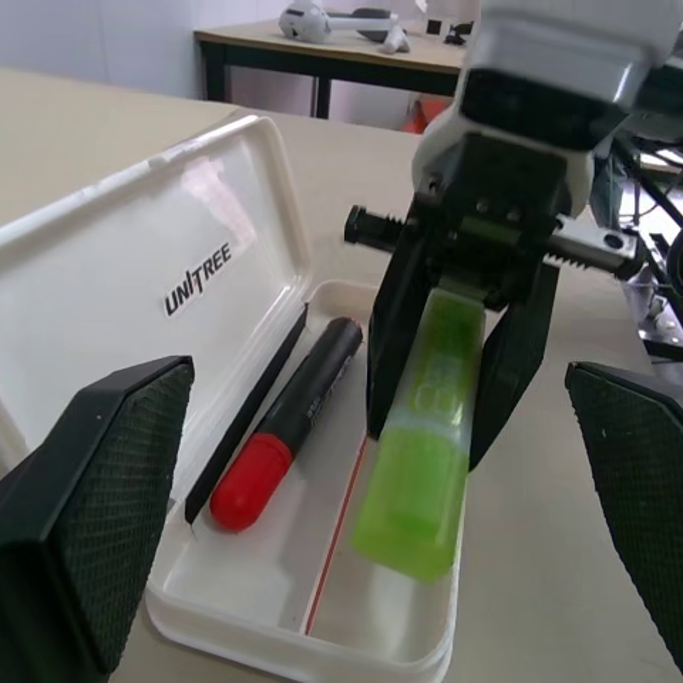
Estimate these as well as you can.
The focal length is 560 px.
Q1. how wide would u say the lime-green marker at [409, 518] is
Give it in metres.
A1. 0.022 m

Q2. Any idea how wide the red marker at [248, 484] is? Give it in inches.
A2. 0.8 in

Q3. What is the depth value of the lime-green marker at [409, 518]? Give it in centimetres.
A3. 13.5 cm

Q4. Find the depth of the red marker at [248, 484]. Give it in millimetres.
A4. 196 mm

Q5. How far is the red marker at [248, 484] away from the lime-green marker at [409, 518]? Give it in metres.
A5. 0.079 m

